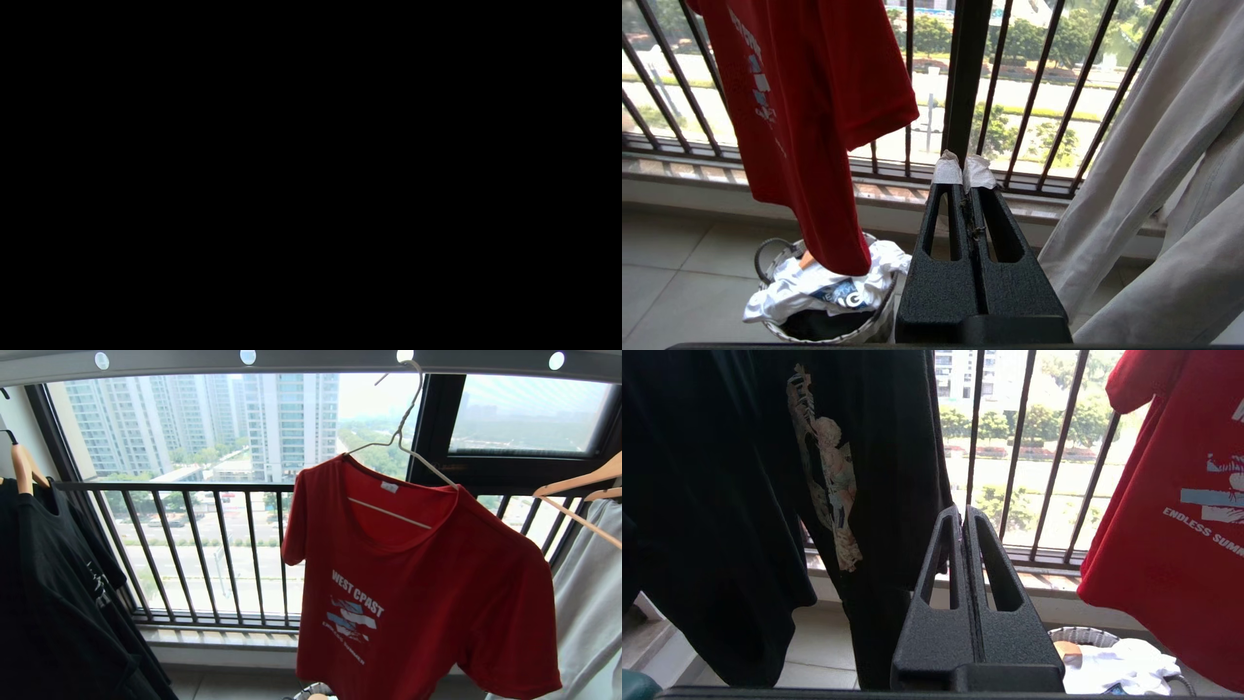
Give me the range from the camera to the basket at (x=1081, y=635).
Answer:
Somewhere near 0.961 m.
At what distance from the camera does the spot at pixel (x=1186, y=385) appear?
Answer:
Approximately 0.454 m.
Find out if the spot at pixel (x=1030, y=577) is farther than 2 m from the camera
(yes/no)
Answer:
No
